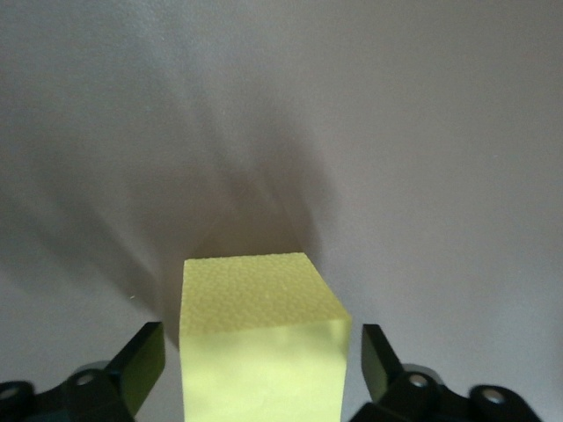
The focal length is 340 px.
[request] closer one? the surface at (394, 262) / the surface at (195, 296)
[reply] the surface at (195, 296)
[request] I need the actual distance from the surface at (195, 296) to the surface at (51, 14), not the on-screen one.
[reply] around 4.6 in
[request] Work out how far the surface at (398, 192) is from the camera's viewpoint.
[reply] around 7.1 in
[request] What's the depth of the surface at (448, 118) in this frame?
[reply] around 6.9 in
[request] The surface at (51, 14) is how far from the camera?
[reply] around 4.9 in
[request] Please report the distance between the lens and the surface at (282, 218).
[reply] around 6.7 in
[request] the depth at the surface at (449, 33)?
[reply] around 6.4 in
